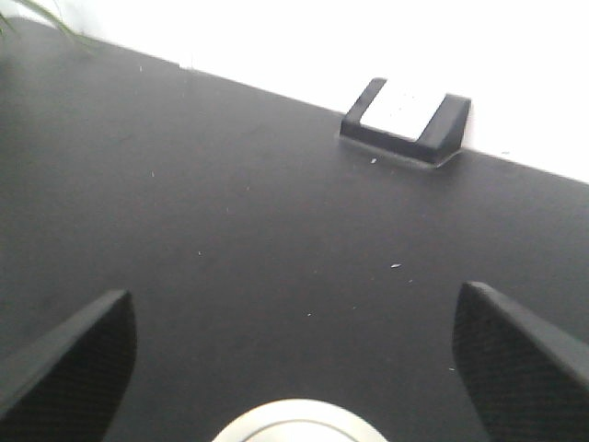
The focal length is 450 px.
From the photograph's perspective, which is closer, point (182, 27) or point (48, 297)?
point (48, 297)

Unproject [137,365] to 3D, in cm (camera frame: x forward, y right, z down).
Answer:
(29.5, -9.9, 10.3)

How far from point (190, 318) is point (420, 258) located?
0.206 meters

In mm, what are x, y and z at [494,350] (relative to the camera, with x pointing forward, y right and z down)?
(96, 43, 31)

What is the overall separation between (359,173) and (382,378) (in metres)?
0.296

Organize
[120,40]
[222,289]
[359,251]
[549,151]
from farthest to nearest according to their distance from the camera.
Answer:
[120,40] → [549,151] → [359,251] → [222,289]

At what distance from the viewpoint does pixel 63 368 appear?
80mm

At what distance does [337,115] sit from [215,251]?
1.301 feet

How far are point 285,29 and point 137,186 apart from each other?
39.9 cm

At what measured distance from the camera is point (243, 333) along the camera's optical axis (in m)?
0.321

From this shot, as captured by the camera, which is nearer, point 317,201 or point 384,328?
point 384,328

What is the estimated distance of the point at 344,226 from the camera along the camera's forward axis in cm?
44.7

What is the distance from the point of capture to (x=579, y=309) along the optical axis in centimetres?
35.8

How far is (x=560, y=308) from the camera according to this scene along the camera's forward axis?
1.174ft

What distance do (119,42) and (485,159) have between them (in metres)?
0.861

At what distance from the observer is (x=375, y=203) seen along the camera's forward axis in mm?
490

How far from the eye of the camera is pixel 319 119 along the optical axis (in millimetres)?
705

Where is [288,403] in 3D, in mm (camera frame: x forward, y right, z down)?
(182, -1, 79)

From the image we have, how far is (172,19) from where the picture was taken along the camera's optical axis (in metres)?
0.919

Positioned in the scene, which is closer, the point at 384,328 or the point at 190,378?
the point at 190,378

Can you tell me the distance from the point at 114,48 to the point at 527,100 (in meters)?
0.875

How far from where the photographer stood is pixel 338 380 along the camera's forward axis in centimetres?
29.1

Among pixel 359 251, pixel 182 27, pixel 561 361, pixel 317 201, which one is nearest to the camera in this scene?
pixel 561 361
